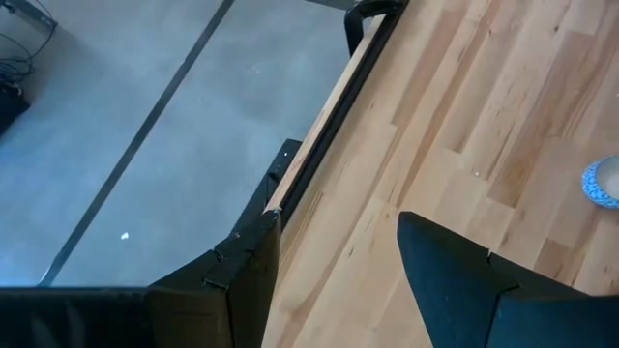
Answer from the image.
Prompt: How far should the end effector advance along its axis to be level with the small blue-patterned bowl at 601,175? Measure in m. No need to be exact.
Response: 0.26 m

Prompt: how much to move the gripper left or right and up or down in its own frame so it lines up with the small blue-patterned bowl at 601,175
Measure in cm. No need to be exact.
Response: right by 34 cm, down by 7 cm

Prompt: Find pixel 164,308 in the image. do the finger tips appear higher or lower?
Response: higher

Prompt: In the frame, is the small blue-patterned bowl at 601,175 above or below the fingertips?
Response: above

